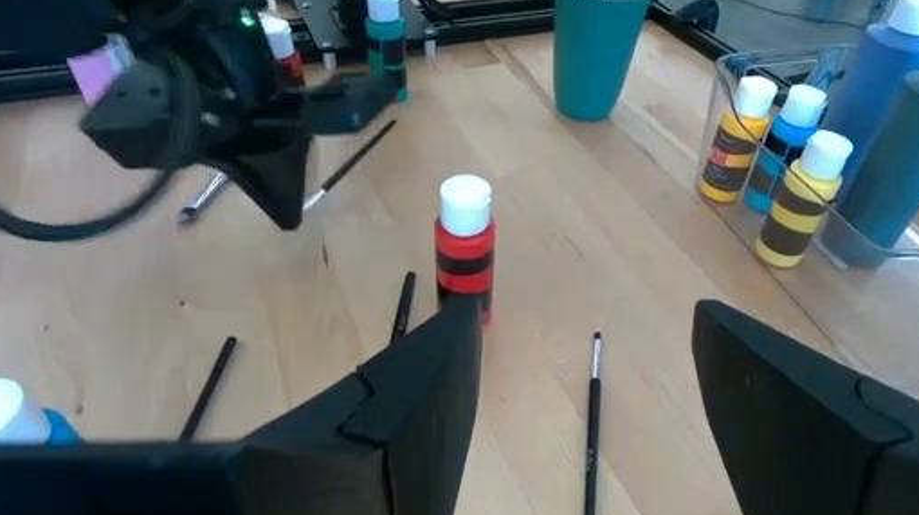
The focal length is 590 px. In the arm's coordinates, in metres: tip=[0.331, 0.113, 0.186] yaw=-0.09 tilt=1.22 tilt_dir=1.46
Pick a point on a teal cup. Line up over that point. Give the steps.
Teal cup: pixel (597, 20)
Spot straight below the gripper: below the image
Offset right in the image ≈ 0.042 m
Offset up in the image ≈ 0.410 m
Image right, in the arm's axes = (cos(yaw), sin(yaw)) = (cos(-0.09), sin(-0.09)) = (0.996, -0.090)
Image up, in the arm's axes = (-sin(yaw), cos(yaw)) = (0.090, 0.996)
Move = offset right × image right + offset up × image up = 0.042 × (0.996, -0.090) + 0.410 × (0.090, 0.996) = (0.079, 0.405) m
Target = tip + move = (0.331, 0.113) + (0.079, 0.405) = (0.410, 0.518) m
Length of the move = √(0.079² + 0.405²) = 0.413 m
Already lined up (within 0.02 m)? 0.413 ≥ 0.02, so no
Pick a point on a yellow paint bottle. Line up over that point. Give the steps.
Yellow paint bottle: pixel (745, 123)
Spot straight below the gripper: below the image
Offset right in the image ≈ 0.148 m
Offset up in the image ≈ 0.306 m
Image right, in the arm's axes = (cos(yaw), sin(yaw)) = (cos(-0.09), sin(-0.09)) = (0.996, -0.090)
Image up, in the arm's axes = (-sin(yaw), cos(yaw)) = (0.090, 0.996)
Move = offset right × image right + offset up × image up = 0.148 × (0.996, -0.090) + 0.306 × (0.090, 0.996) = (0.175, 0.291) m
Target = tip + move = (0.331, 0.113) + (0.175, 0.291) = (0.506, 0.404) m
Length of the move = √(0.175² + 0.291²) = 0.340 m
Already lined up (within 0.02 m)? 0.340 ≥ 0.02, so no
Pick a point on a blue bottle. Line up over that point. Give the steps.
Blue bottle: pixel (797, 121)
Spot straight below the gripper: below the image
Offset right in the image ≈ 0.183 m
Offset up in the image ≈ 0.300 m
Image right, in the arm's axes = (cos(yaw), sin(yaw)) = (cos(-0.09), sin(-0.09)) = (0.996, -0.090)
Image up, in the arm's axes = (-sin(yaw), cos(yaw)) = (0.090, 0.996)
Move = offset right × image right + offset up × image up = 0.183 × (0.996, -0.090) + 0.300 × (0.090, 0.996) = (0.209, 0.282) m
Target = tip + move = (0.331, 0.113) + (0.209, 0.282) = (0.540, 0.395) m
Length of the move = √(0.209² + 0.282²) = 0.351 m
Already lined up (within 0.02 m)? 0.351 ≥ 0.02, so no
